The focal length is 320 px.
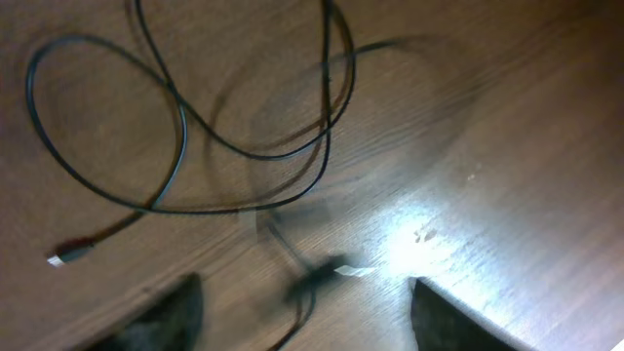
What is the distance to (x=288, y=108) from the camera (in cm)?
25.7

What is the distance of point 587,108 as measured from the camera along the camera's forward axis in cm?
33.8

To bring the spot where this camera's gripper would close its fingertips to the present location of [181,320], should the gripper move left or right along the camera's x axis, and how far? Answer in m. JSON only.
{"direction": "left", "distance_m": 0.032}

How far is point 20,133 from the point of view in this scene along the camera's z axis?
21.3 centimetres

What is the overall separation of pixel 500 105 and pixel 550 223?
0.15 m

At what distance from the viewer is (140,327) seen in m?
0.06

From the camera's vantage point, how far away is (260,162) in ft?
0.84

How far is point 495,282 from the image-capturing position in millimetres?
333

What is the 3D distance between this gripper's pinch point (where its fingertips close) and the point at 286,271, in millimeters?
184

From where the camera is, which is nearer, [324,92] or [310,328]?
[324,92]

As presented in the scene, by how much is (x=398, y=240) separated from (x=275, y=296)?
12.3 centimetres

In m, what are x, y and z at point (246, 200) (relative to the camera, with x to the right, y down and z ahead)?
(-0.051, 0.021, 0.256)

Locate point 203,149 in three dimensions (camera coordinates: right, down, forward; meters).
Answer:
(-0.082, -0.019, 0.244)

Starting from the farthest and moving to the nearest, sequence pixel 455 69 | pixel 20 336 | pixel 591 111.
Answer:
pixel 591 111
pixel 455 69
pixel 20 336

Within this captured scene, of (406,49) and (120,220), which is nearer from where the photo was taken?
(120,220)

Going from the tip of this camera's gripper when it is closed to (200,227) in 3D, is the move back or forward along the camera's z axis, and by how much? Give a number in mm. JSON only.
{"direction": "forward", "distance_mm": 155}

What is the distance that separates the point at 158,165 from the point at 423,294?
0.697ft

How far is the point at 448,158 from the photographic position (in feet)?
0.98

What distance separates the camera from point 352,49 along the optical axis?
0.27 m

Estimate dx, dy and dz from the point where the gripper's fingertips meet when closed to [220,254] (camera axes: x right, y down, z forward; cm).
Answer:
(-7.1, 3.0, 16.1)

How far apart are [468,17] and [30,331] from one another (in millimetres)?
440

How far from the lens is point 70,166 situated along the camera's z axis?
0.731ft

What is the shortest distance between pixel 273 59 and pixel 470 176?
0.22 m

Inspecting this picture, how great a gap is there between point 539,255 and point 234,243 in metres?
0.33

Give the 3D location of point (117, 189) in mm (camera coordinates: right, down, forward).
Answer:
(-141, 11, 232)

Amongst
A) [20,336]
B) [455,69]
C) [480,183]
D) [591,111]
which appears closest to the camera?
[20,336]
